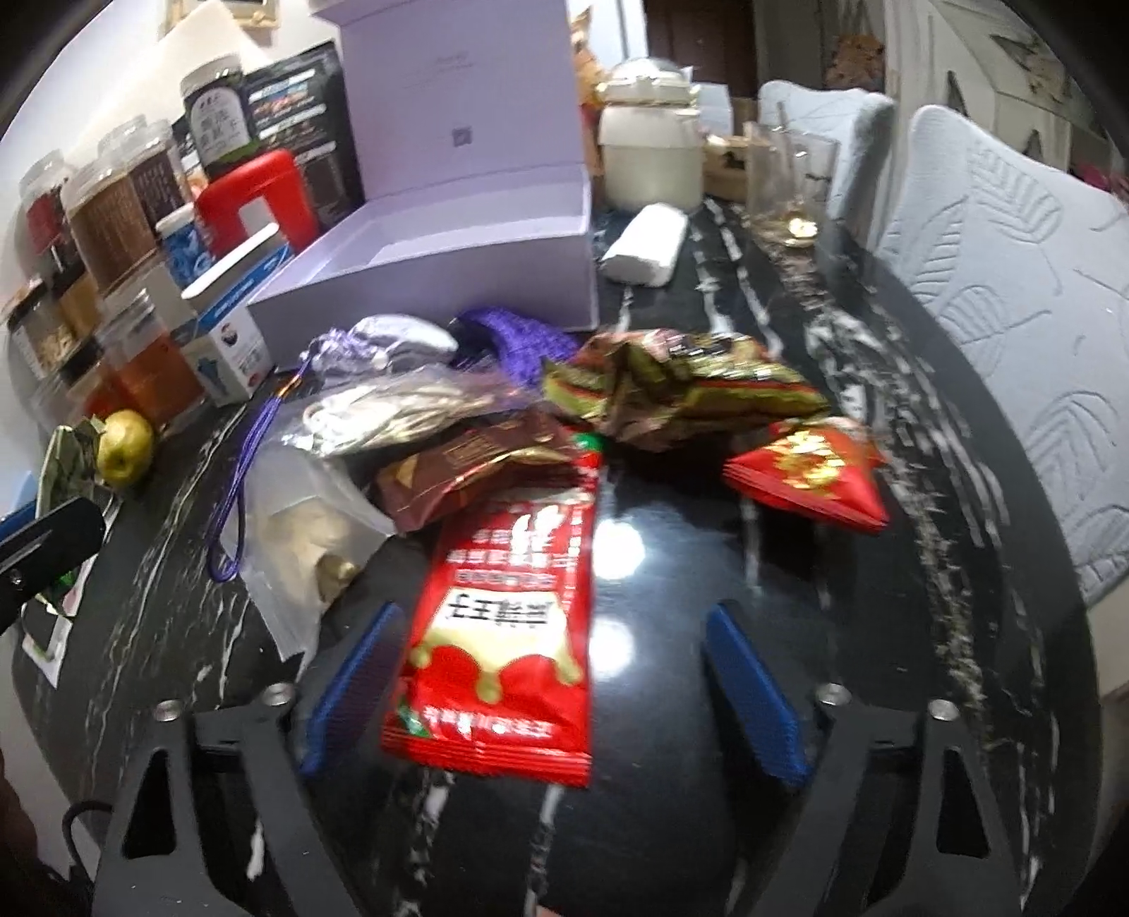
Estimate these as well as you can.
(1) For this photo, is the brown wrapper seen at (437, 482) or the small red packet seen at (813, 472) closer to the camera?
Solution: The small red packet, I think.
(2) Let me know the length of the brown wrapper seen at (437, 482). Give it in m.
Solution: Estimated 0.068 m.
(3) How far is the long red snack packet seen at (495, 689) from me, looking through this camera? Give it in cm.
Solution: Estimated at 11.1 cm.
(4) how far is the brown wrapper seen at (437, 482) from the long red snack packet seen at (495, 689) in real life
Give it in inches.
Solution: Close to 2.6 in.
